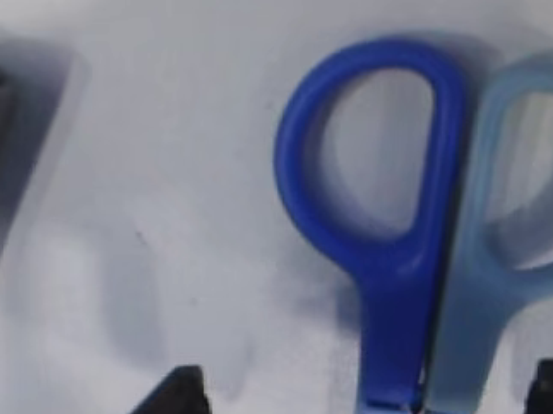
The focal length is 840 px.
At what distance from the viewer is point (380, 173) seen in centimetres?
12.3

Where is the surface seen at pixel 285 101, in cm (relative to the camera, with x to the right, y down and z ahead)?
(0.1, -1.5, 12.3)

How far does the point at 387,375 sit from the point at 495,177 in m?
0.03

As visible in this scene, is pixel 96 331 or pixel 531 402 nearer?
pixel 531 402

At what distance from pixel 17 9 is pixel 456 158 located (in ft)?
0.22

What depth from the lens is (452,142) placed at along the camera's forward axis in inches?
4.60

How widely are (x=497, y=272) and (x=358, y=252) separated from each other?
2.1cm

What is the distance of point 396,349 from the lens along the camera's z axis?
0.12 metres

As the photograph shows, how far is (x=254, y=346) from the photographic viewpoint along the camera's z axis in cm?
13.4

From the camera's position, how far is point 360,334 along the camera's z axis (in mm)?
127

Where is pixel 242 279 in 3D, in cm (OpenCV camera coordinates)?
(-0.5, 1.1, 13.1)

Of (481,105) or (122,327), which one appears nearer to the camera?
(481,105)

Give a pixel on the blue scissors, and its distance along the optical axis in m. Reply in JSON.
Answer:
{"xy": [427, 348], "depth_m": 0.126}

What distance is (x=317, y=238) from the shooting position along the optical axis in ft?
0.41

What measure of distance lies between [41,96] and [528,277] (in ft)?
0.25

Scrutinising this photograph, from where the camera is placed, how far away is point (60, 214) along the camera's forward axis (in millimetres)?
132

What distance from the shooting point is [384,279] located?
0.402ft
